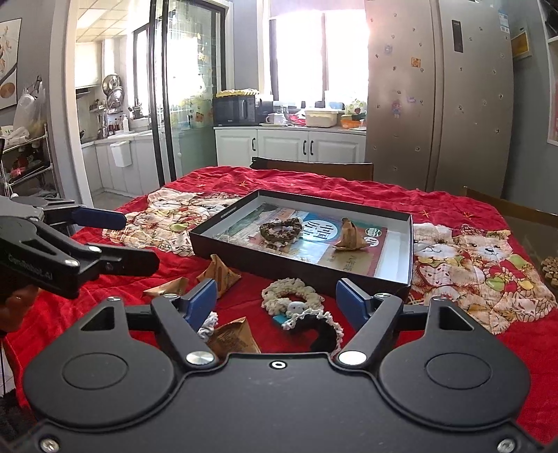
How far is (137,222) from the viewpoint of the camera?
19.94 inches

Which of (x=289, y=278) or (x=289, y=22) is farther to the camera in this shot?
(x=289, y=22)

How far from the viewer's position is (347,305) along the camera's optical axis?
4.33 inches

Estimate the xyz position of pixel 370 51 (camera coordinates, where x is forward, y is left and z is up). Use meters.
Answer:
(1.152, -0.510, 0.933)

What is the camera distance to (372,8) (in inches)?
40.25

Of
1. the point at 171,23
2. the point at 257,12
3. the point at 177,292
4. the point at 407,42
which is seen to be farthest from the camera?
the point at 257,12

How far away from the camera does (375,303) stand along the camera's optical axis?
92mm

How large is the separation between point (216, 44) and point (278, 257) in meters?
2.582

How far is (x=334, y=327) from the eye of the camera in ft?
0.701

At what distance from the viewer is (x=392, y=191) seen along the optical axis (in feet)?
2.029

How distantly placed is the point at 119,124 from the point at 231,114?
226.1 cm

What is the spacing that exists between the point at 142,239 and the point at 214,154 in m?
2.089

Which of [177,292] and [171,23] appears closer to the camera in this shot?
[177,292]

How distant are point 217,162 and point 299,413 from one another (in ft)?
8.149

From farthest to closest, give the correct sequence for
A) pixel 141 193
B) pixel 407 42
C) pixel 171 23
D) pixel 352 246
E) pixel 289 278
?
pixel 141 193 → pixel 171 23 → pixel 407 42 → pixel 352 246 → pixel 289 278

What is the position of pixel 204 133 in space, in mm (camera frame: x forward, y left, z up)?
(2241, 673, 795)

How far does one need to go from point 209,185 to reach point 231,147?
5.300 feet

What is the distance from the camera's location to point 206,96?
219.5 cm

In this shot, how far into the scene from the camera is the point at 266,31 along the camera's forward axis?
2.043 meters

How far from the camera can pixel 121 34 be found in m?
2.563

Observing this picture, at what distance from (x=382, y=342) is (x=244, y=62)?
106.02 inches

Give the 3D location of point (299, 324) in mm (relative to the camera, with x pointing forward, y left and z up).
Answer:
(232, -21, -99)

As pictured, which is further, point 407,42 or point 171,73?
point 171,73
